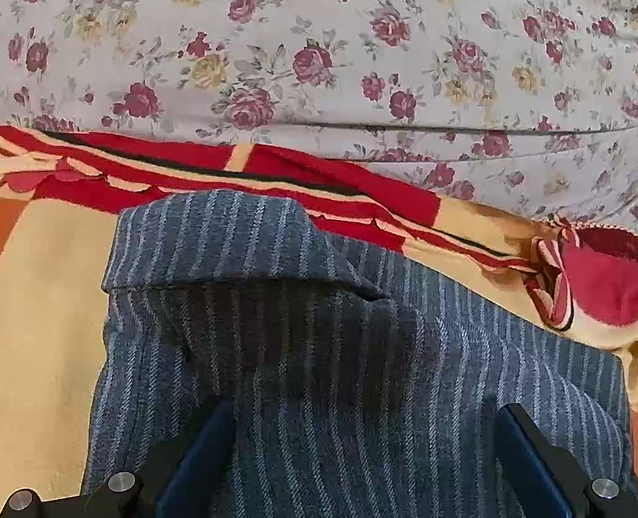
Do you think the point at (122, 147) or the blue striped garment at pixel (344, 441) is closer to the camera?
The blue striped garment at pixel (344, 441) is nearer the lens.
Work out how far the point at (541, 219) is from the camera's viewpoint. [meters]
The point at (541, 219) sits about 0.325 m away.
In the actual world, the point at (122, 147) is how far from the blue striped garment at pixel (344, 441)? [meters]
My estimate is 0.226 m.
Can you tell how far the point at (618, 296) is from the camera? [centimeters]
About 24.7 cm from the camera.
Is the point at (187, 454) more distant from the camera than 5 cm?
Yep
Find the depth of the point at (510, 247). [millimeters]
Depth: 276 mm.
